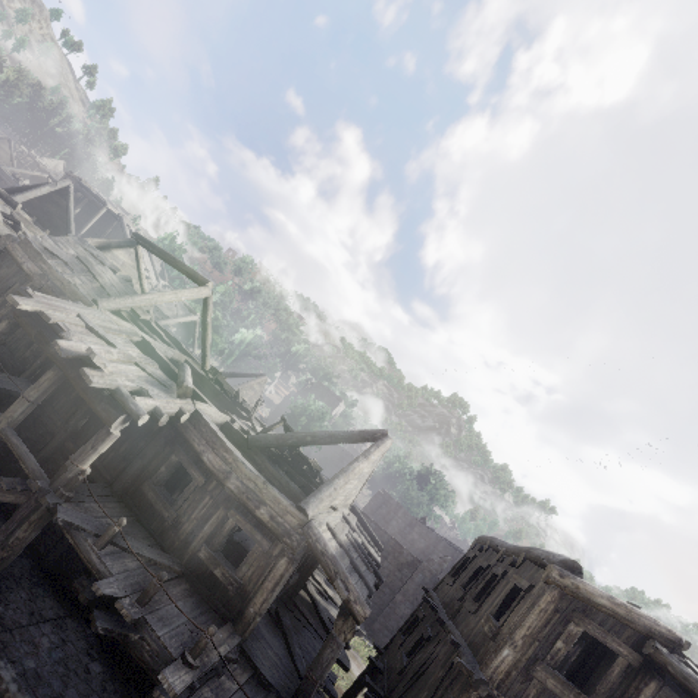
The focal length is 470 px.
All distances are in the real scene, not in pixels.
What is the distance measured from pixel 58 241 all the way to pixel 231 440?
9.97m

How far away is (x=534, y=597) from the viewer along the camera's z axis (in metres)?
10.1

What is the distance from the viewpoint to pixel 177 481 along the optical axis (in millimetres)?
14631

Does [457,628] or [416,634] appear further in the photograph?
[416,634]

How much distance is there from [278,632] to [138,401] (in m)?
7.60

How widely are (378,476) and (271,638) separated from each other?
2145 inches

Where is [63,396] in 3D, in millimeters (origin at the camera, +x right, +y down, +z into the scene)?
(-8531, 1411, 13215)

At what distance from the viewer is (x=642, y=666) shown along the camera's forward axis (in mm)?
9588

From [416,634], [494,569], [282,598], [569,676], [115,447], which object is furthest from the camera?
[416,634]

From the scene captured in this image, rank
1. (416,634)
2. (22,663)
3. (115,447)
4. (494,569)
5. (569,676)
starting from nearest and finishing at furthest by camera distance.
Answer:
(22,663), (569,676), (115,447), (494,569), (416,634)

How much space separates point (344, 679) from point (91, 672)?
13541 millimetres

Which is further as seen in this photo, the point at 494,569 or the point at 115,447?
the point at 494,569

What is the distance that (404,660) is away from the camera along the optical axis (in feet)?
47.7

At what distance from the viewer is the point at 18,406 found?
35.4 ft

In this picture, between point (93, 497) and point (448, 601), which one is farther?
point (448, 601)

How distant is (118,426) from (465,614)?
10.5 m

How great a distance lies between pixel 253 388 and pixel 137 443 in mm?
27719

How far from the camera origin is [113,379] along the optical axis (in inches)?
419

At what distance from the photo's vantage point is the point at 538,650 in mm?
9735

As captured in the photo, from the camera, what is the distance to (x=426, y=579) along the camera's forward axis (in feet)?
99.0

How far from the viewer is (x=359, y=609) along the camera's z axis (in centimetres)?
1092

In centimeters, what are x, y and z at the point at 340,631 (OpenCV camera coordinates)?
(-26, 655, 1094)

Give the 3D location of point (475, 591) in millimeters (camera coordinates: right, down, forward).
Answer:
(3563, 7021, 14051)
